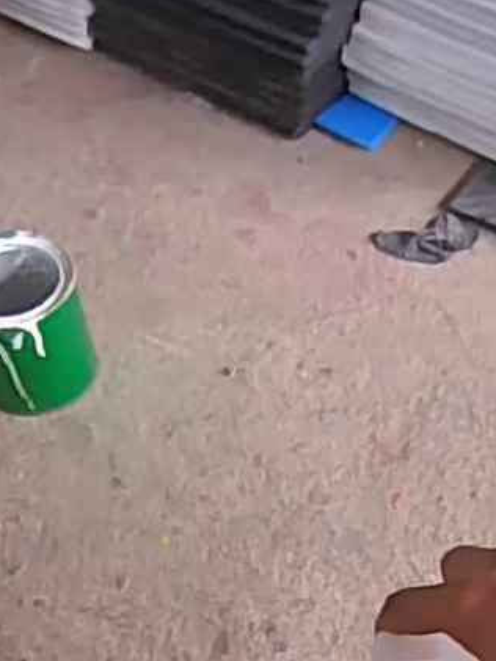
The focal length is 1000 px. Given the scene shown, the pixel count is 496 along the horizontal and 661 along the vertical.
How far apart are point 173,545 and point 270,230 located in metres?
0.377

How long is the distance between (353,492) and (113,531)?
0.211 m

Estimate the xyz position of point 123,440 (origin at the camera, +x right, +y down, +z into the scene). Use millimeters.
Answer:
(-112, 100, 917)

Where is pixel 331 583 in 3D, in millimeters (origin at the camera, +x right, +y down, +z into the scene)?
(69, 211, 818)

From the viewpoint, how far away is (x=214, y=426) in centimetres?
92.5

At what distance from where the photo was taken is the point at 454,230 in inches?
41.80

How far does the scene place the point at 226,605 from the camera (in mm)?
814

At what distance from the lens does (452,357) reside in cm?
97.0

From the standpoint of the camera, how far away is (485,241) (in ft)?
3.498

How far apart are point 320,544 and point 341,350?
0.695ft

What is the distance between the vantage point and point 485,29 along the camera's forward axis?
3.399ft

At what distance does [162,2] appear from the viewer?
116.0 centimetres

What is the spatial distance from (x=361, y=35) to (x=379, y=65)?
0.116 feet

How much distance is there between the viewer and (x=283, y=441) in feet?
2.995

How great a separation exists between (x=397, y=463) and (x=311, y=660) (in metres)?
0.204

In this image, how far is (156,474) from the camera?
35.18 inches

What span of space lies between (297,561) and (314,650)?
83 millimetres

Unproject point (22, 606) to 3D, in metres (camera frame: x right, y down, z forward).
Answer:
(-0.184, 0.226, 0.821)
